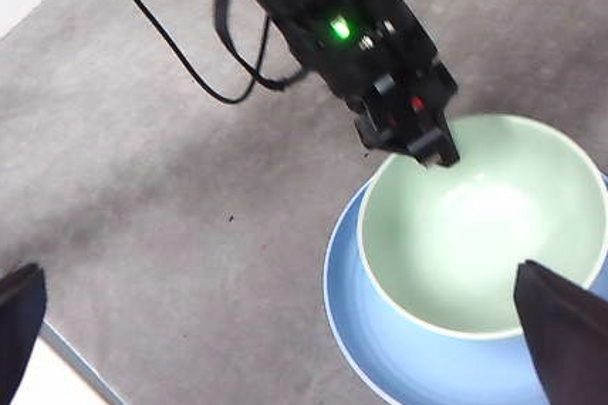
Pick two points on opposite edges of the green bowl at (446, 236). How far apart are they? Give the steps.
Physical size ≈ 14.0 cm
Edge pixels: (383, 294), (586, 155)
Size in the image = sqrt((586 - 383)^2 + (294 - 155)^2) = 246 px
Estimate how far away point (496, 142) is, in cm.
40.4
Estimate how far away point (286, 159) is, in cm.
53.8
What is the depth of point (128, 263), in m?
0.530
